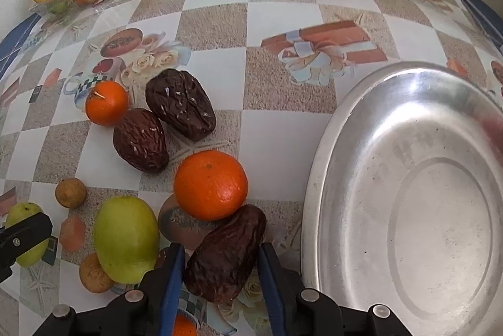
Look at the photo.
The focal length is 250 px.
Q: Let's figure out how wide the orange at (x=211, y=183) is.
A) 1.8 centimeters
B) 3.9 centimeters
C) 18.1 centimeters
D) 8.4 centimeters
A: B) 3.9 centimeters
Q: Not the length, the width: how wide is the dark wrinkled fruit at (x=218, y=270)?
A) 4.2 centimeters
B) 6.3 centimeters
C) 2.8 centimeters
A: C) 2.8 centimeters
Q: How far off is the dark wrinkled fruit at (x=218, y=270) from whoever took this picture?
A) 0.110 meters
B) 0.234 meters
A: A) 0.110 meters
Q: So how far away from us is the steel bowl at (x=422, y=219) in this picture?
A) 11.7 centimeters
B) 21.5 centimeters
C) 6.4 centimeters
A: A) 11.7 centimeters
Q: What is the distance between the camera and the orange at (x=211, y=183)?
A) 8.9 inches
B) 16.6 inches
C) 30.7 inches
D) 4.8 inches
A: D) 4.8 inches
